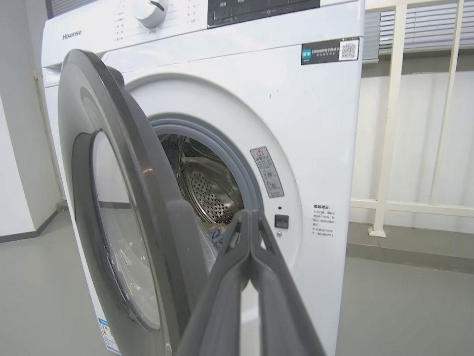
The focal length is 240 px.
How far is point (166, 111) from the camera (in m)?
0.399
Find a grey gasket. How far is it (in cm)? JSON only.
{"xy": [242, 157], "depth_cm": 37.2}
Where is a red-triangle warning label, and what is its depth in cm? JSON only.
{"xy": [266, 172], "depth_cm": 36.2}
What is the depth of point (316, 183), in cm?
32.6
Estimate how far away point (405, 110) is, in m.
0.968
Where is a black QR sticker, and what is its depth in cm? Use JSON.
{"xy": [330, 50], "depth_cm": 29.4}
